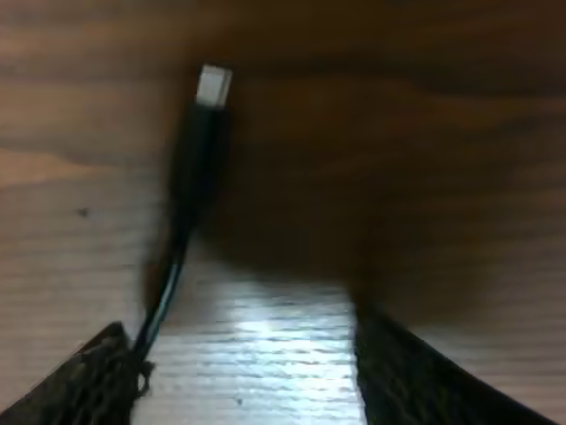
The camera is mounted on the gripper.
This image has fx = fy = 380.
Question: How should the TCP move vertically in its camera image, up or down, to point straight at the charger at x=197, y=154? Answer in a sentence.
Answer: The gripper, to aim squarely at the charger at x=197, y=154, must move in the image up.

Question: What forward advance puts the fingertips level with the charger at x=197, y=154? Answer in a sentence.
Answer: The gripper's remaining advance to be level with the charger at x=197, y=154 is 0.016 m.

Question: How far left/right must the TCP travel to sit in line with the charger at x=197, y=154? Answer in a sentence.
Answer: Lining my fingers up with the charger at x=197, y=154 takes a sideways move of 0.008 m left.

